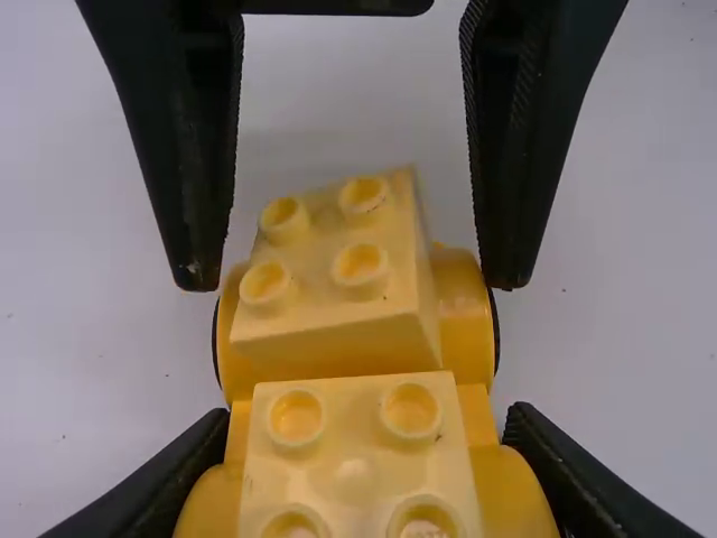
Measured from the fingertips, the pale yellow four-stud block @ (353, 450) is 3.5 cm away.
